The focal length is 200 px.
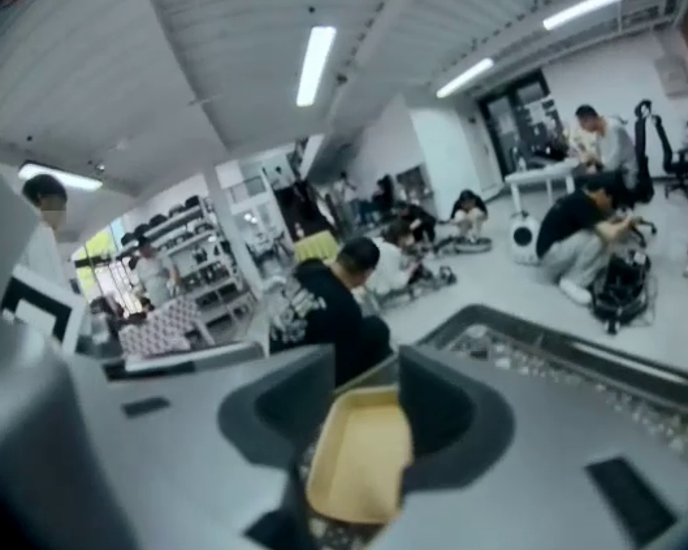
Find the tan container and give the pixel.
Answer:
(360,458)

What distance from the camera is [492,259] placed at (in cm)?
159.7

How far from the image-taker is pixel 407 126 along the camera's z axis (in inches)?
114.03

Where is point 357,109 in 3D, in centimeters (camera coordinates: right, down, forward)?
(19.2, -325.1, 306.1)

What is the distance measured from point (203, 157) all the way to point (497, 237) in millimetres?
4777

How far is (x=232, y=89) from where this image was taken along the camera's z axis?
1.564m

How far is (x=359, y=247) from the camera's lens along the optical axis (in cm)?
78.8

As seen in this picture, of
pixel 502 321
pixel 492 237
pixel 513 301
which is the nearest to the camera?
pixel 502 321

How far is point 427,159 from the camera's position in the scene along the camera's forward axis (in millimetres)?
2970

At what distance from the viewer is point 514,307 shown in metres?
1.007

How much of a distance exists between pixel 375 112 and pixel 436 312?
424.5cm

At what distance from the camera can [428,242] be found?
2.638 meters

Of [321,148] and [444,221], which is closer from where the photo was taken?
[444,221]

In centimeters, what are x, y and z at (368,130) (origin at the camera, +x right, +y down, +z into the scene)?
(52.8, -339.0, 383.5)

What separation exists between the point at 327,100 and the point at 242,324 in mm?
3840

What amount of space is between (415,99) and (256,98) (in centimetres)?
283.4

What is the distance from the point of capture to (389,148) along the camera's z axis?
3595 millimetres

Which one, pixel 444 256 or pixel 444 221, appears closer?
pixel 444 256
